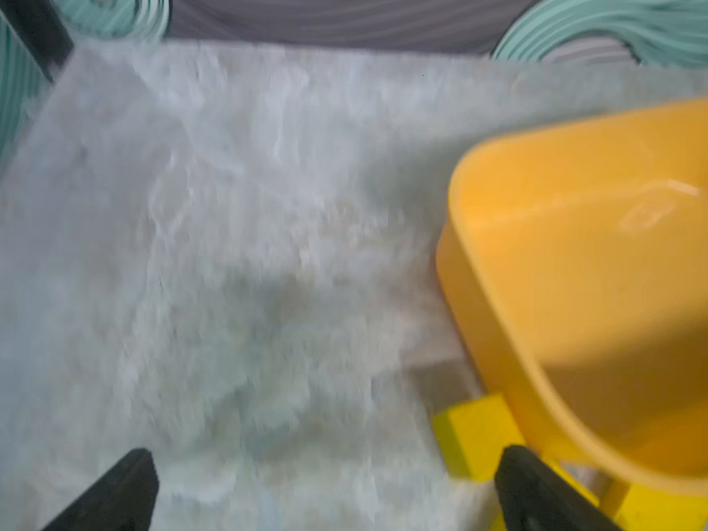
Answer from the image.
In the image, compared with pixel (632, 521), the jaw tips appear higher.
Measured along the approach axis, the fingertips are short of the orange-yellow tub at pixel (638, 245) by 14.9 cm.
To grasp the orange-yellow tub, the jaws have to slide right.
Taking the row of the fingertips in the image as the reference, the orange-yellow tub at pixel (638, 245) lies above it.
